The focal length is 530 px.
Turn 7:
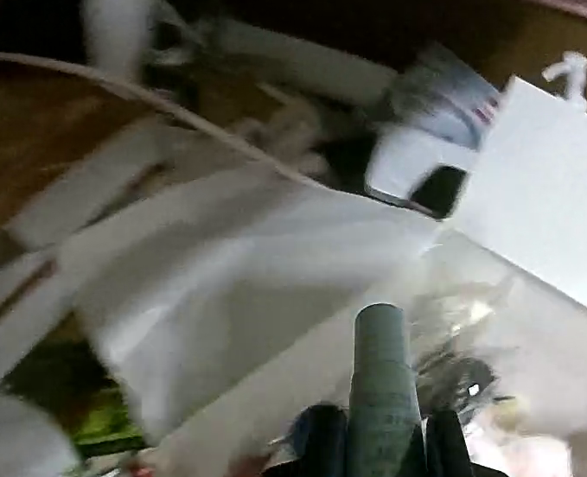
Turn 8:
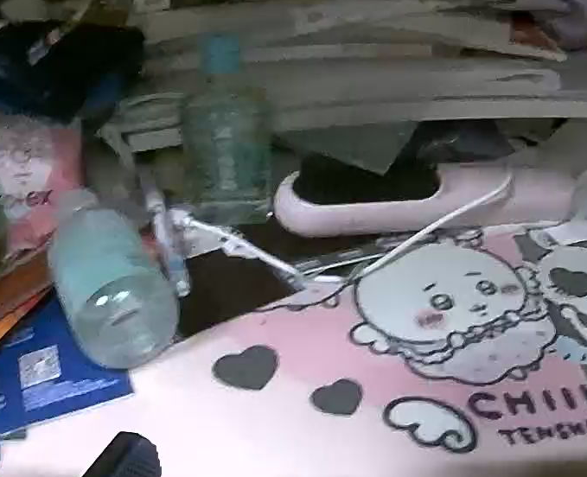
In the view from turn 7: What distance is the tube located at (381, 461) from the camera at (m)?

It's about 0.107 m away.

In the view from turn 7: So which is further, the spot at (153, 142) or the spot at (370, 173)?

The spot at (370, 173).

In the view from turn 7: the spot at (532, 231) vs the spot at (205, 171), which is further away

The spot at (205, 171) sits farther back.

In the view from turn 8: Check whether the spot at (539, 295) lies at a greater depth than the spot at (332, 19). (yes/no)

No

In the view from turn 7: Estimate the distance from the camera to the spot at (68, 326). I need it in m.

Roughly 0.348 m from the viewpoint.

